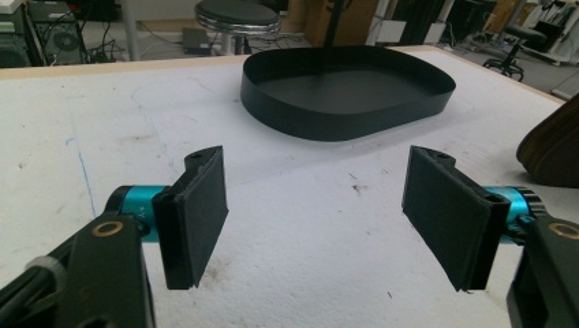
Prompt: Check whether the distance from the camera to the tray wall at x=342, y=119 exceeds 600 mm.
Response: no

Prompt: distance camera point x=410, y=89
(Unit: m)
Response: 0.424 m

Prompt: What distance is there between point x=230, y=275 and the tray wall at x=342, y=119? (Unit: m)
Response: 0.165 m

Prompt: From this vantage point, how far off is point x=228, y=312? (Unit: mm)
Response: 144 mm

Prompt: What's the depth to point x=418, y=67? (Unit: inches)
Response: 17.2 in

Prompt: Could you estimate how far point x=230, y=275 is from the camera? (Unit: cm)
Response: 15.9 cm

